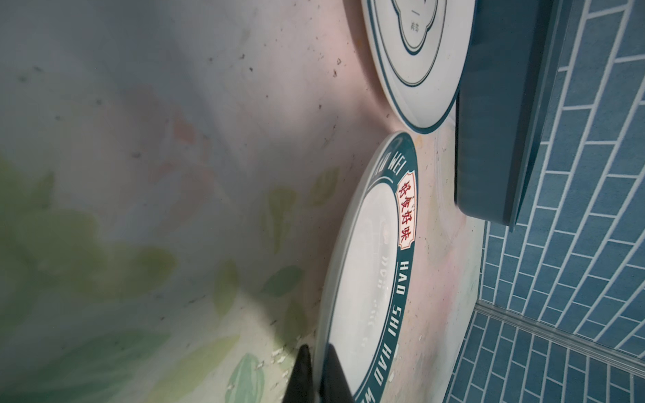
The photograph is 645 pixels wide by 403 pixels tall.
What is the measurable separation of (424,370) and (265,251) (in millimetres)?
459

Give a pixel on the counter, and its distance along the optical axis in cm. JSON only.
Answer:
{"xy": [173, 138], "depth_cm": 7.5}

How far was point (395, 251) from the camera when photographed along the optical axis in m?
0.203

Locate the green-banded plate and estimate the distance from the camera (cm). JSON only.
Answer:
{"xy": [365, 281], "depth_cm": 16.7}

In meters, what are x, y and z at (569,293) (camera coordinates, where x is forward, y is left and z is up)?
(0.651, -0.690, -0.241)

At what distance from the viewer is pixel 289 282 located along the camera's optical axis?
0.400ft

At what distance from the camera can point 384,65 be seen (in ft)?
0.434

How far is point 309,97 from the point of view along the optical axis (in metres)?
0.113

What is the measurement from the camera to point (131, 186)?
0.068 meters

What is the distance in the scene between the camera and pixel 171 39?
0.072 m

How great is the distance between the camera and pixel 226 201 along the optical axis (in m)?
0.091

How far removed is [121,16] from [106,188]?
4.3 centimetres

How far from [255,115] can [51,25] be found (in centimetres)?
5.4

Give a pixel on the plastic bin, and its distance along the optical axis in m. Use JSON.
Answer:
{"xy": [501, 102], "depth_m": 0.245}

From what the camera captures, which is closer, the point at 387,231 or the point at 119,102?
the point at 119,102

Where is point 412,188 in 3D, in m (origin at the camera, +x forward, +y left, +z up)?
(0.194, -0.073, 0.009)

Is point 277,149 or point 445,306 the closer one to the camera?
point 277,149

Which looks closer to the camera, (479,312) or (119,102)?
(119,102)

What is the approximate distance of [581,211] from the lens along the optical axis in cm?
51.5

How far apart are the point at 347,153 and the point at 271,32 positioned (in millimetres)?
70
